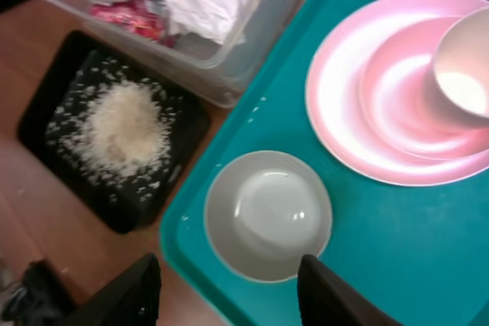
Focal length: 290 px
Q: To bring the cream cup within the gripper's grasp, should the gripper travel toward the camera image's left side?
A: No
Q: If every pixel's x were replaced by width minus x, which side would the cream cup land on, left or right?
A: Left
